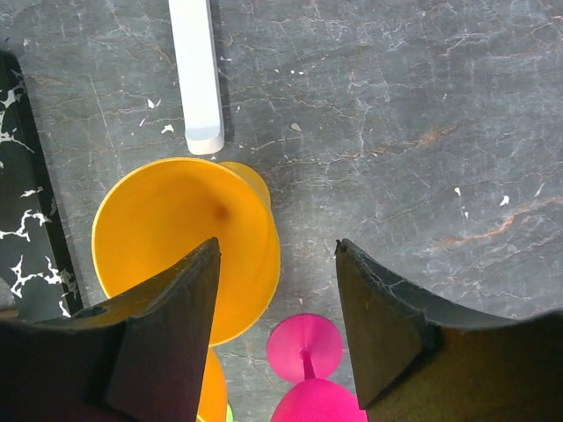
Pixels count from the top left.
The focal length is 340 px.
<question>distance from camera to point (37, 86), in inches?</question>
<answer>11.3 inches or so.</answer>
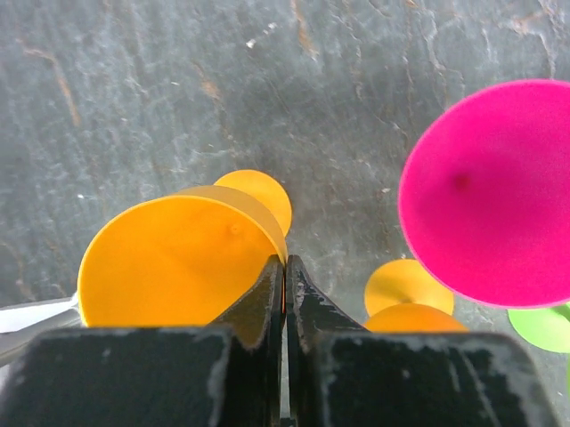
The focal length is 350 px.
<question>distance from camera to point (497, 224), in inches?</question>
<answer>7.5 inches or so.</answer>
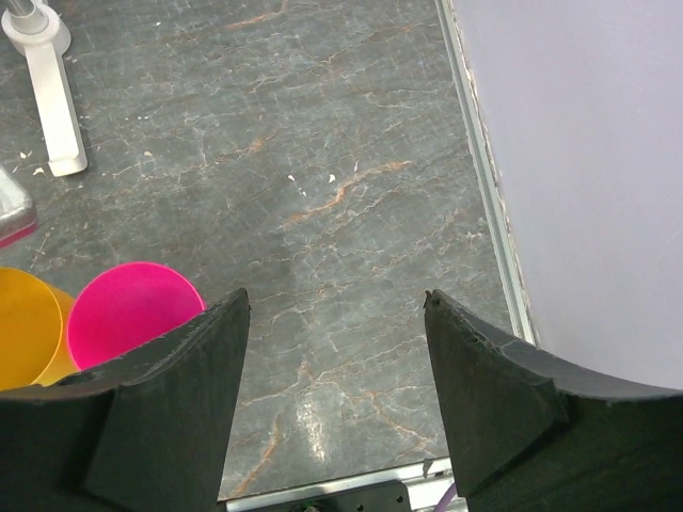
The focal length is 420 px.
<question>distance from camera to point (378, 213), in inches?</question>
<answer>19.1 inches or so.</answer>
